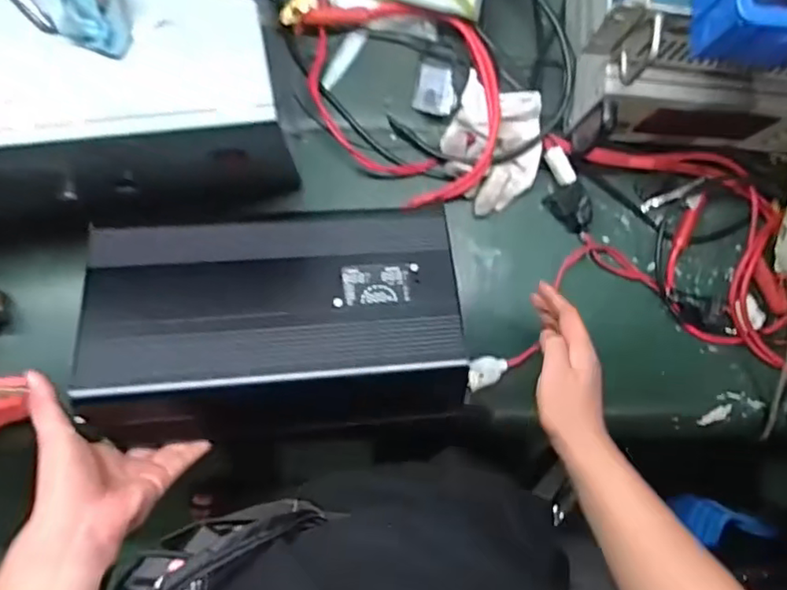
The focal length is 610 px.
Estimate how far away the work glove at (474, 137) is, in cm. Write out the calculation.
Edges: (475, 73), (476, 216)
Actual size ≈ 15.8 cm
Size in pixels = √((476 − 475)² + (216 − 73)²) = 143 px
Depth = focal length × actual size ÷ size in pixels = 610 × 15.8 ÷ 143 = 67.4 cm
